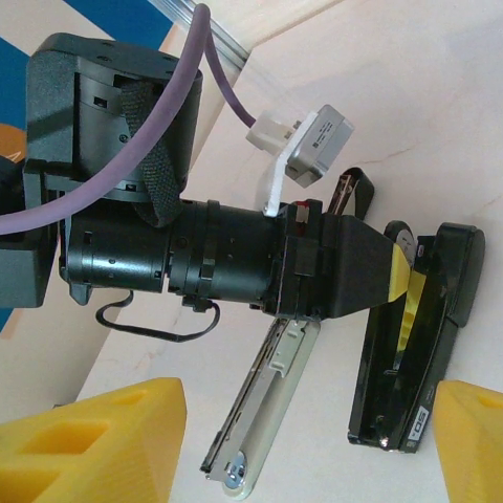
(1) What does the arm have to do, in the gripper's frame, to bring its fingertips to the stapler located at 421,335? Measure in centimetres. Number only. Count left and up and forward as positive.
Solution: -6.9, -8.6, 13.3
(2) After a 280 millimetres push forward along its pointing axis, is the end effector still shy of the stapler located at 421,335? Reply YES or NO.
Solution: NO.
